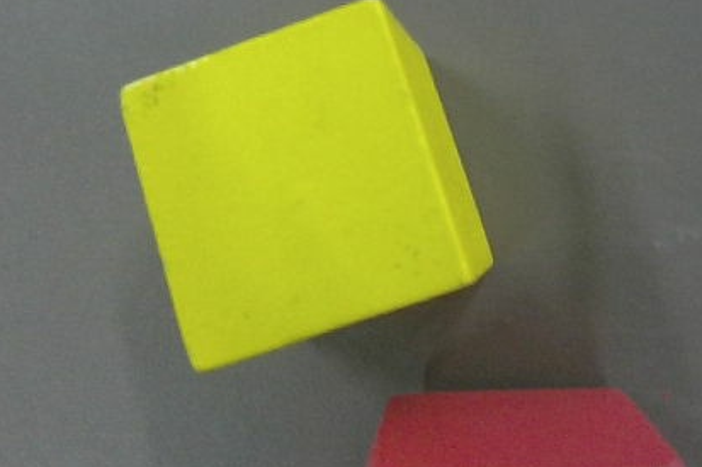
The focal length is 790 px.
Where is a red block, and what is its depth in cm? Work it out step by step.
Location: (570, 457)
Opposite edges: (371, 459), (679, 459)
Size in pixels = 679 − 371 = 308 px
Actual size ≈ 5.1 cm
Distance from the camera = focal length × actual size / size in pixels = 790 × 5.1 / 308 = 13.1 cm
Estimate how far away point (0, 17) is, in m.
0.194
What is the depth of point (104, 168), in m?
0.189
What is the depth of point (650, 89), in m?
0.177
